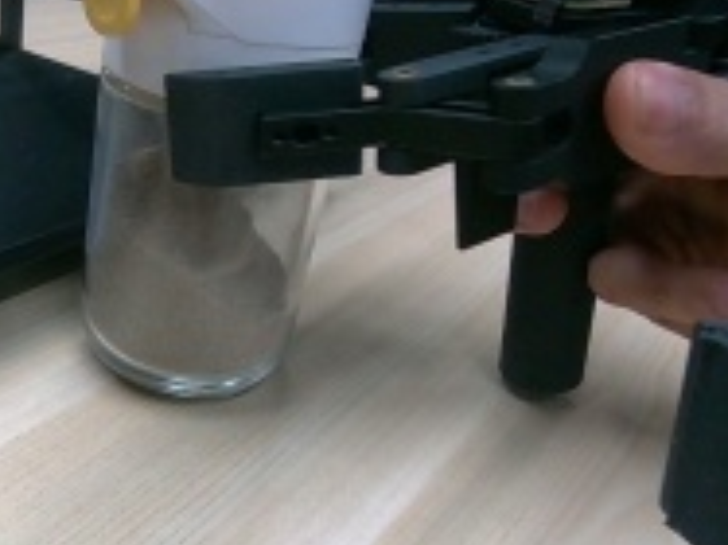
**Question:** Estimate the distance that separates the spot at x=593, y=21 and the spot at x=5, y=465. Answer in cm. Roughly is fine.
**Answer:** 18 cm

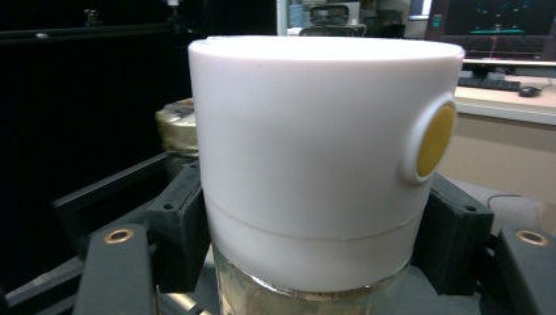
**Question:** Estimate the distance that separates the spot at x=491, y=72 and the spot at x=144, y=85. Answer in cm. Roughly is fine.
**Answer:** 172 cm

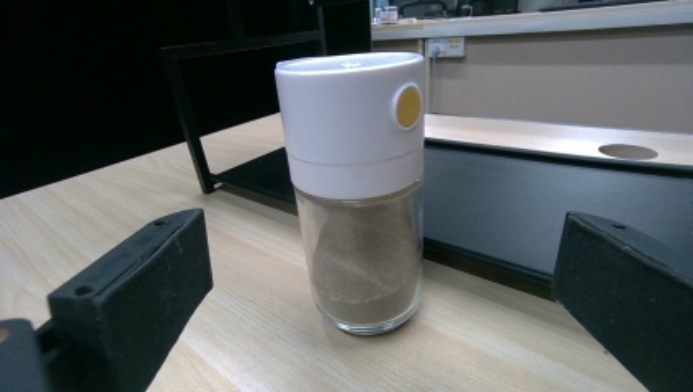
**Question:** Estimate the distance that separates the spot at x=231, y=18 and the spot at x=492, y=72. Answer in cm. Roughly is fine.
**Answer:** 144 cm

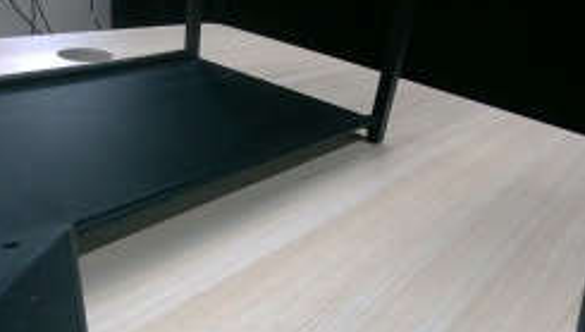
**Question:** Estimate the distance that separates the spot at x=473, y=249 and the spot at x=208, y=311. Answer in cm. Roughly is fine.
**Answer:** 14 cm

